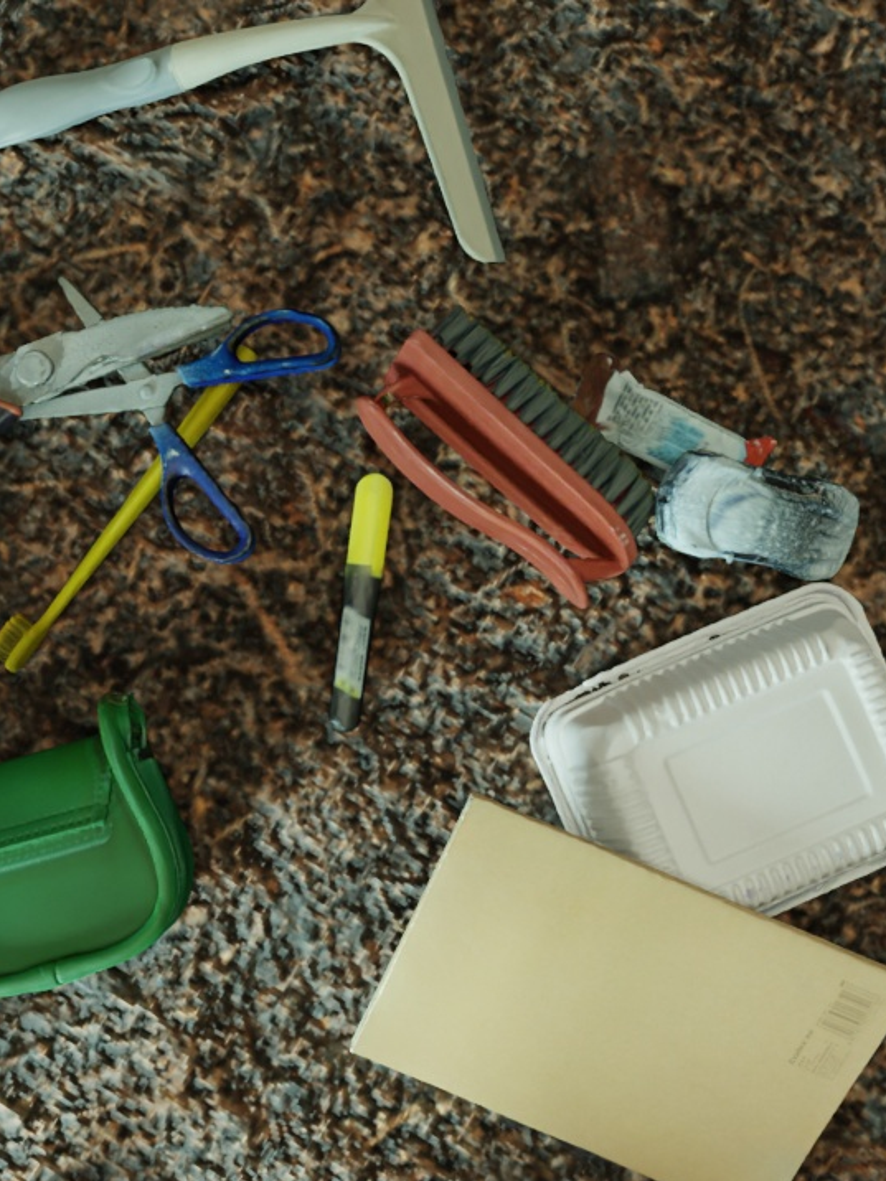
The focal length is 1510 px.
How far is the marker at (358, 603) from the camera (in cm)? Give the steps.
Edge pixels: (377, 473), (343, 732)
Physical size across the line of sight ≈ 12.4 cm
Apparent size = √((377 - 343)² + (732 - 473)²) = 261 px
Depth = focal length × physical size / apparent size = 1510 × 12.4 / 261 = 71.7 cm
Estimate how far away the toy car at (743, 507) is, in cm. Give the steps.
Edge pixels: (655, 494), (852, 542)
Physical size across the line of sight ≈ 9.4 cm
Apparent size = √((852 - 655)² + (542 - 494)²) = 203 px
Depth = focal length × physical size / apparent size = 1510 × 9.4 / 203 = 69.9 cm
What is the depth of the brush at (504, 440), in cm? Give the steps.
Edge pixels: (396, 354), (630, 566)
Physical size across the line of sight ≈ 14.6 cm
Apparent size = √((630 - 396)² + (566 - 354)²) = 316 px
Depth = focal length × physical size / apparent size = 1510 × 14.6 / 316 = 69.8 cm
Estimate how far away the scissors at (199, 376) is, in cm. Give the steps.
Edge pixels: (62, 282), (243, 559)
Physical size across the line of sight ≈ 15.5 cm
Apparent size = √((243 - 62)² + (559 - 282)²) = 331 px
Depth = focal length × physical size / apparent size = 1510 × 15.5 / 331 = 70.7 cm
